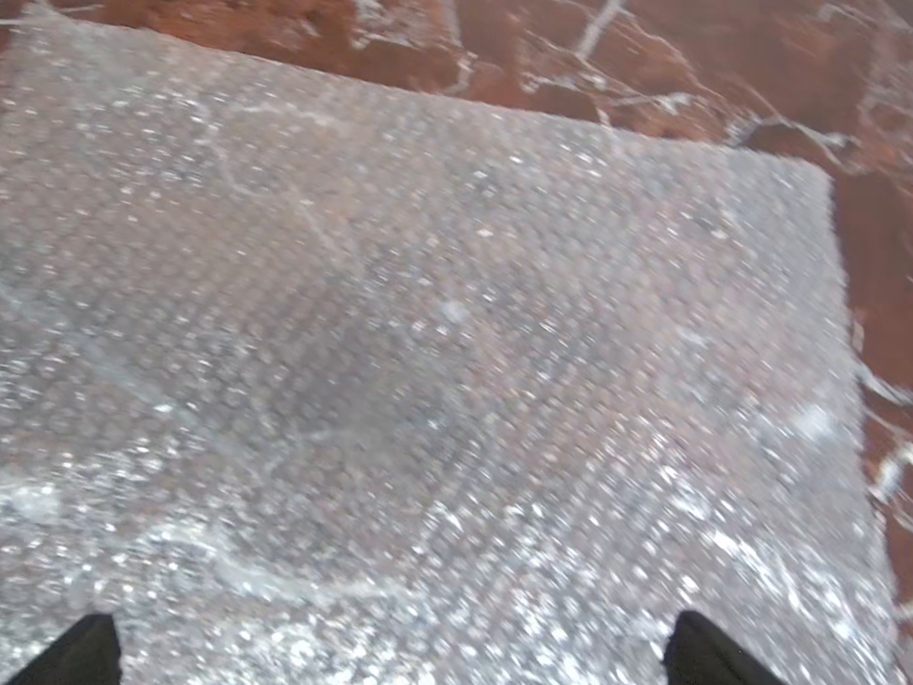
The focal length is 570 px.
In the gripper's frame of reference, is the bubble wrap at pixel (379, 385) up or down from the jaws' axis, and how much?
Shift 4.2 cm down.
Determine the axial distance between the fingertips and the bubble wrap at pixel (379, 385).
13.9 cm more.
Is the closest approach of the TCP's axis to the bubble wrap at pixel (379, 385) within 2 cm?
no
